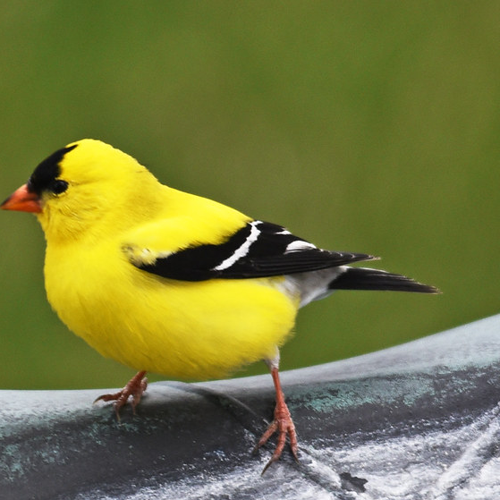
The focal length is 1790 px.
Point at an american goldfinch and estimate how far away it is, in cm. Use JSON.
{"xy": [175, 275], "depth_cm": 45.6}
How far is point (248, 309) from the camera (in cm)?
46.4
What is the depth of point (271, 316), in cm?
46.9
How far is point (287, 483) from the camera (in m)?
0.430
